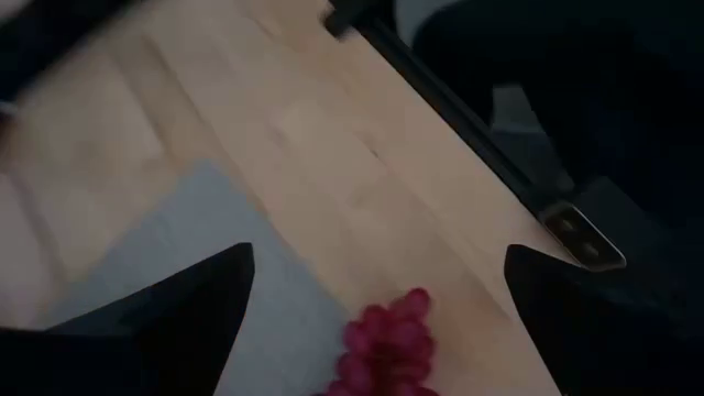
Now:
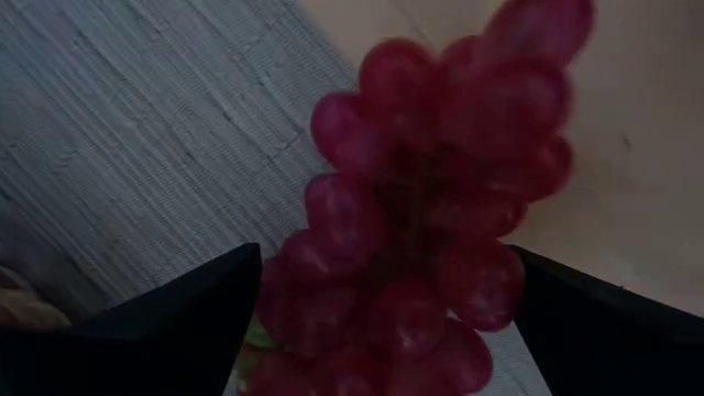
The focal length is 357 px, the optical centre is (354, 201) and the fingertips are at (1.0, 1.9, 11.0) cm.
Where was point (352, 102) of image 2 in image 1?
[357, 325]
